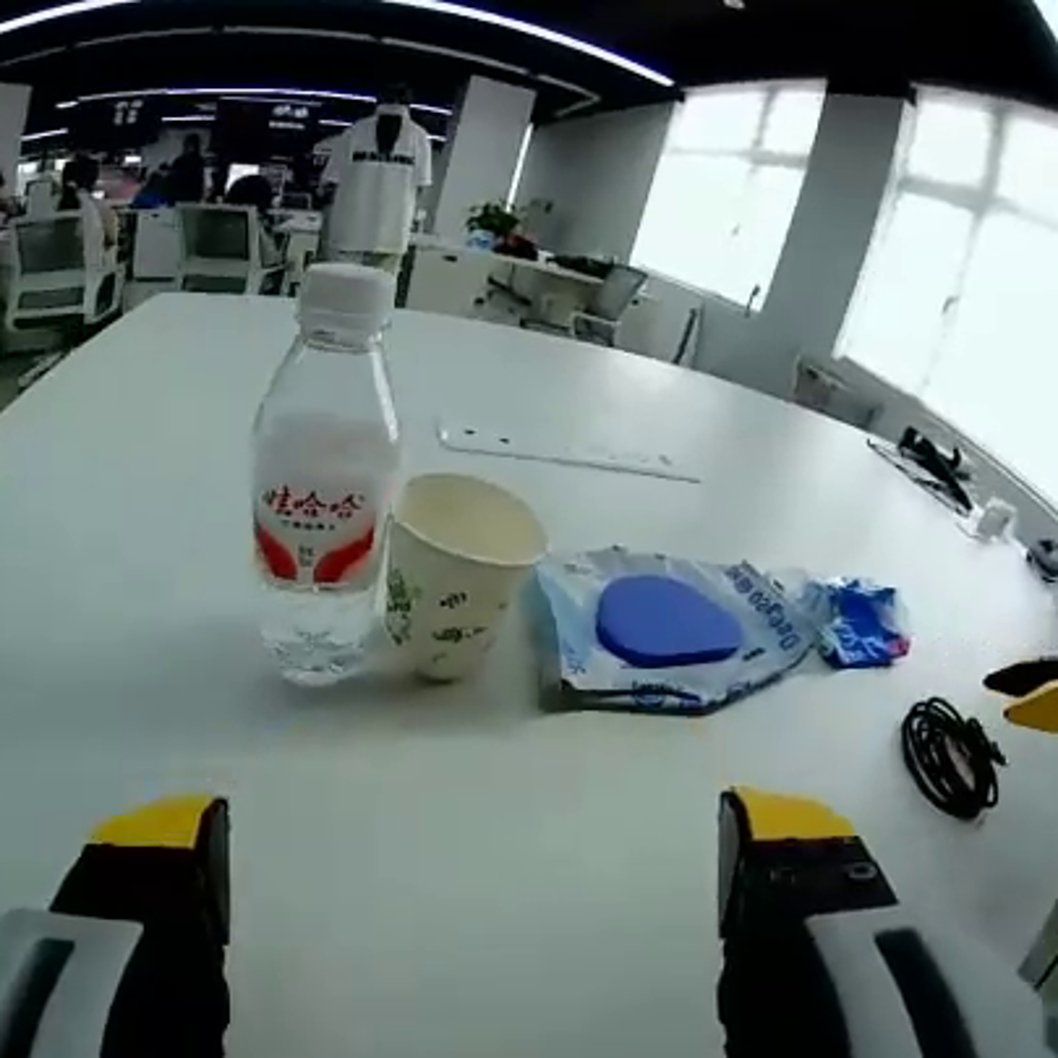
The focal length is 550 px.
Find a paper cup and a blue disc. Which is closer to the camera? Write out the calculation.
Paper cup: at (455, 576), depth ~ 22.0 cm
Blue disc: at (672, 625), depth ~ 32.3 cm
Compare the depths: 22.0 < 32.3
Answer: paper cup
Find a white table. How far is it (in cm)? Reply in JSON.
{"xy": [14, 643], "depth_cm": 20.6}
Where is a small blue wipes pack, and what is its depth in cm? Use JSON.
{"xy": [860, 620], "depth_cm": 38.8}
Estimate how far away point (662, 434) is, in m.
0.666
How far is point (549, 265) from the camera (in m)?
3.119
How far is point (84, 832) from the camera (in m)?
0.153
